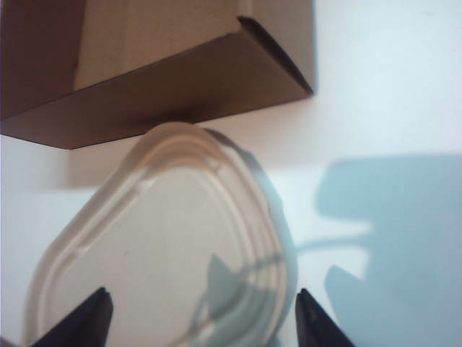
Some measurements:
Compared with the jaws, is the lid on the left or the right? left
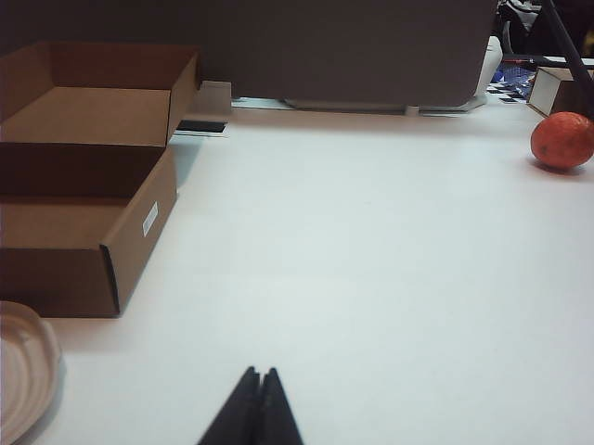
Compared with the jaws, is the box at pixel column 88, row 177 on the left or the right? left
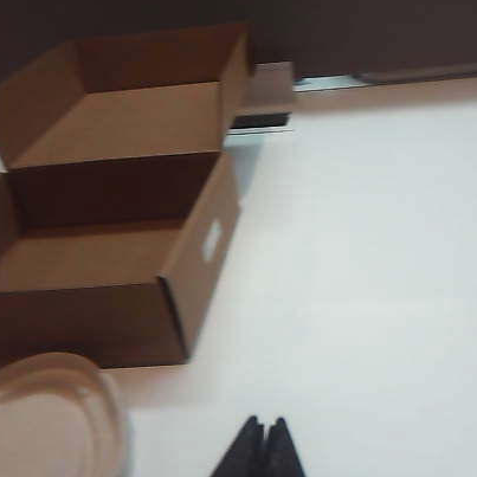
Compared with the jaws, is the lid at pixel column 21, row 433 on the left or the right? left
